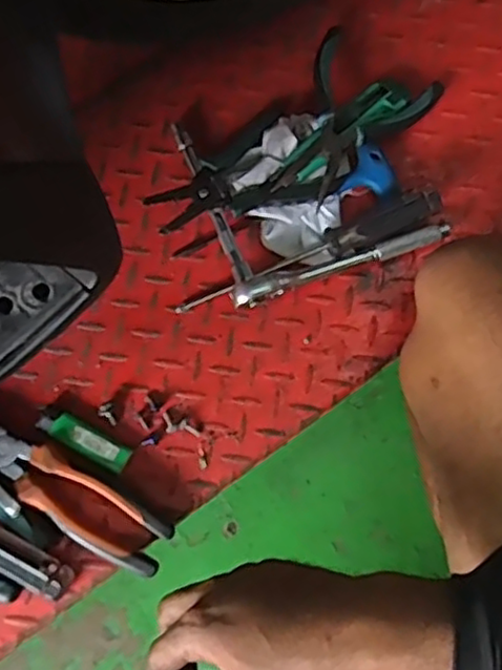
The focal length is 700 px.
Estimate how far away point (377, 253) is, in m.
0.587
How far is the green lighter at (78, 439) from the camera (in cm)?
57.2
